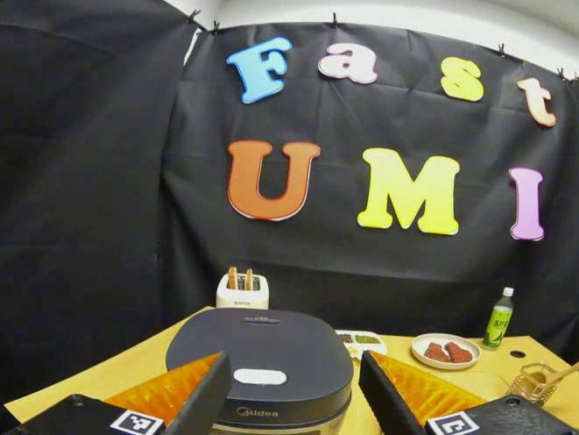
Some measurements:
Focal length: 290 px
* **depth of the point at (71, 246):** 25.6 inches
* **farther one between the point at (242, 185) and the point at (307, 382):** the point at (242, 185)
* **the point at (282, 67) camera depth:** 36.6 inches
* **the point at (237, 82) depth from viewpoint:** 37.6 inches
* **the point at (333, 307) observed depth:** 33.4 inches
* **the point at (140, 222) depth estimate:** 34.2 inches
